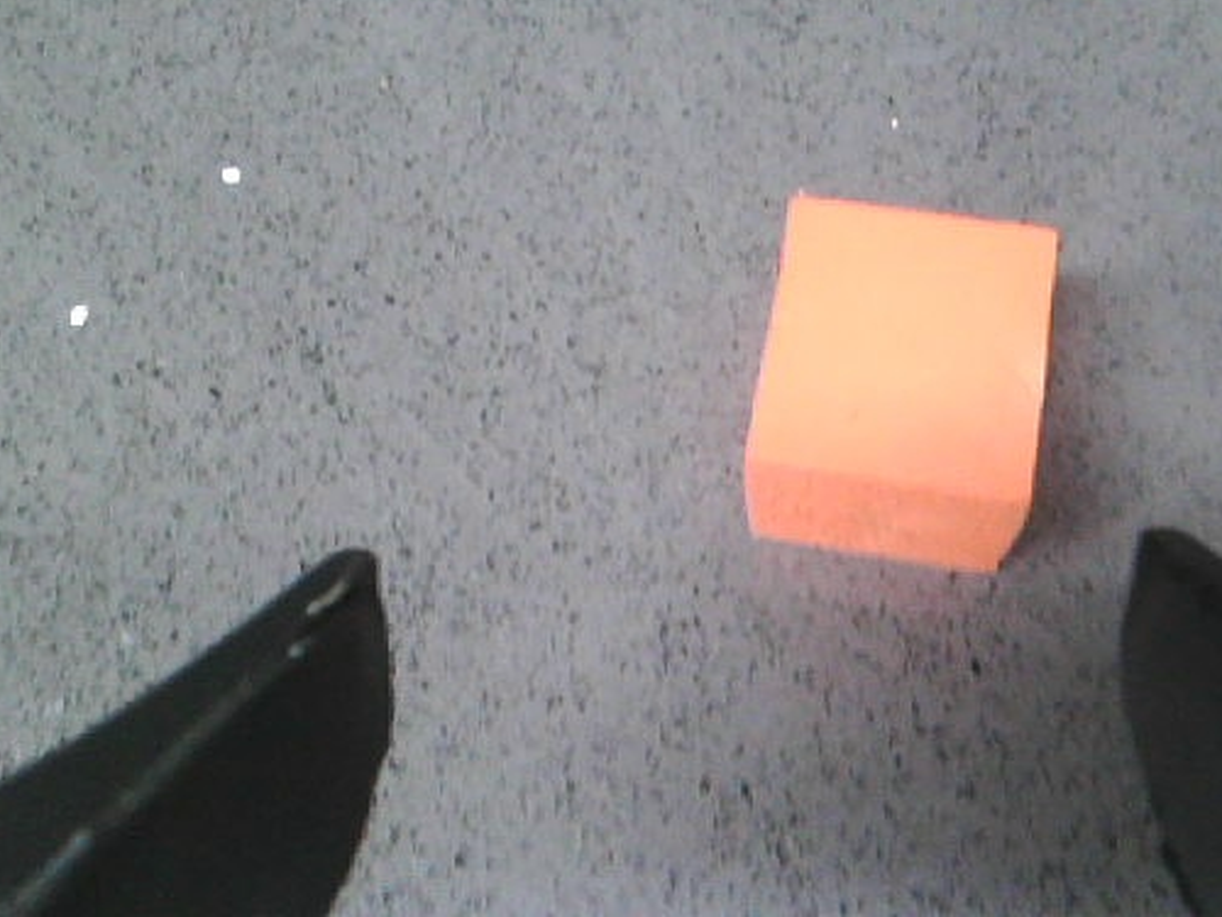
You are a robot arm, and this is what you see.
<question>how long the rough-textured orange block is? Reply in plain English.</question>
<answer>Somewhere around 81 millimeters.</answer>
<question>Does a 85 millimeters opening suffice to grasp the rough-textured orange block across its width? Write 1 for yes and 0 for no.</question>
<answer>1</answer>
